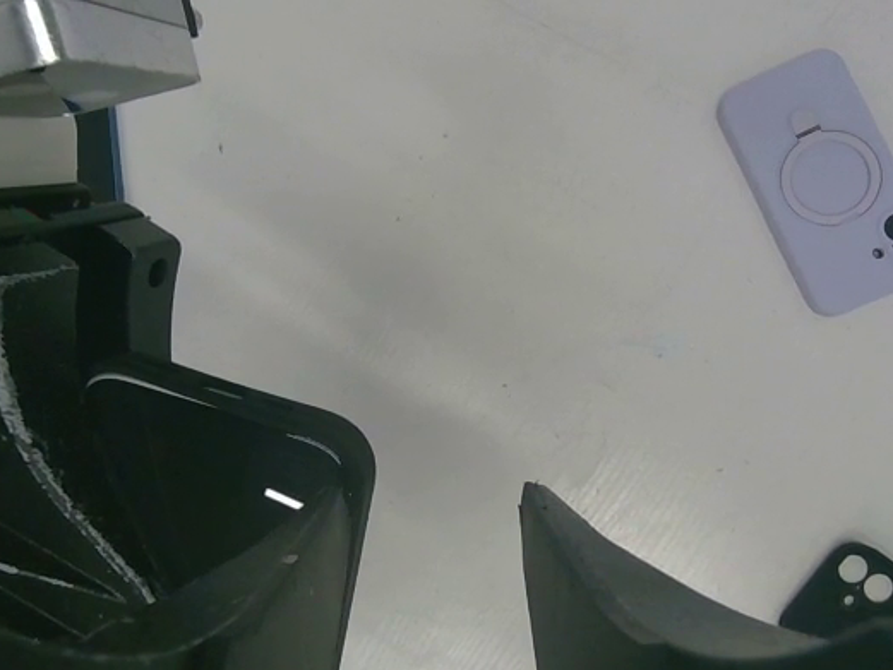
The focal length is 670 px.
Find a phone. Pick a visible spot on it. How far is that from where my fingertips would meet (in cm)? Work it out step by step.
Where the fingertips would meet: at (432, 499), depth ≈ 14.9 cm
Phone: at (851, 230), depth ≈ 39.0 cm
Ahead = object depth − fingertip depth = 39.0 − 14.9 = 24.1 cm
Right of the fingertips ≈ 24.4 cm
Down from the fingertips ≈ -12.9 cm
Straight-line distance = √(ahead² + right² + down²) = √(24.1² + 24.4² + (-12.9)²) = 36.6 cm
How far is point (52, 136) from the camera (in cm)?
14.7
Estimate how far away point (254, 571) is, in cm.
9.4
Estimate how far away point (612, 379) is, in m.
0.408
